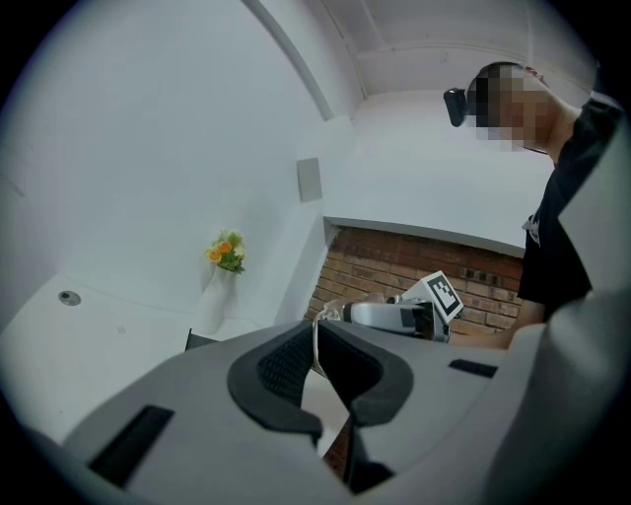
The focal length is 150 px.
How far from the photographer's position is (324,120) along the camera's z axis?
0.827 metres

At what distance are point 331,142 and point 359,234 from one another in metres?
0.539

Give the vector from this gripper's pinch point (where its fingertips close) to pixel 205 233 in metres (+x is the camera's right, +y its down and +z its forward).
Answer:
(-0.395, -0.119, 0.346)

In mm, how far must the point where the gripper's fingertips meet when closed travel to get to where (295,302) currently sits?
653

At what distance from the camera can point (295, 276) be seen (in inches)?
27.12

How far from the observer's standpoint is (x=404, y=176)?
2.101 ft

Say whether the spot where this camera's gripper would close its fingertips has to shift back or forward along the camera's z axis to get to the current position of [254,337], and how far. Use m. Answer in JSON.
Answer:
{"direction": "back", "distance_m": 0.033}

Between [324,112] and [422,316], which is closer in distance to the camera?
[422,316]

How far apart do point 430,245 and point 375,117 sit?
112.2cm

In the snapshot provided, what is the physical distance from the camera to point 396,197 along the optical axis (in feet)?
2.042

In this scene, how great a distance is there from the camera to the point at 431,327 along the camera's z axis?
0.444 feet

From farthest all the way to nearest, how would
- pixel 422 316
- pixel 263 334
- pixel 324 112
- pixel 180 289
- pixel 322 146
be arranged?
pixel 324 112
pixel 322 146
pixel 180 289
pixel 422 316
pixel 263 334

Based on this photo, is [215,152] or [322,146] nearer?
[215,152]

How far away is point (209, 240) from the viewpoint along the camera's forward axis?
471 mm

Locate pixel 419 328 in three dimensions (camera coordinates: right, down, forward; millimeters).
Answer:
(119, 89, 140)

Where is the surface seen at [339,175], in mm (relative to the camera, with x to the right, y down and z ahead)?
(146, -461, 831)

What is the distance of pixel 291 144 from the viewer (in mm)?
678

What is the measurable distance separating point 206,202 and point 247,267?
12.53 inches

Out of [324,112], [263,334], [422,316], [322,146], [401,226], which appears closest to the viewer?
[263,334]

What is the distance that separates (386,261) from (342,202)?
37.6 centimetres

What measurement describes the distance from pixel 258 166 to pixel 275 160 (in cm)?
10.3

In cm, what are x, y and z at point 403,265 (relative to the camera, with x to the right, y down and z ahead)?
(41.5, 6.6, 64.0)

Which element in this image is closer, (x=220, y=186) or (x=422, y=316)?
(x=422, y=316)

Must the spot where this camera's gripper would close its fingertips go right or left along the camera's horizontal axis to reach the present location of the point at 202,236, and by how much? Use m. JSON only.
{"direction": "left", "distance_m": 0.402}

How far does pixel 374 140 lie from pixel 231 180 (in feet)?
3.028

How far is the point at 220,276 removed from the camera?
0.430m

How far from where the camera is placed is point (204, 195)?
425mm
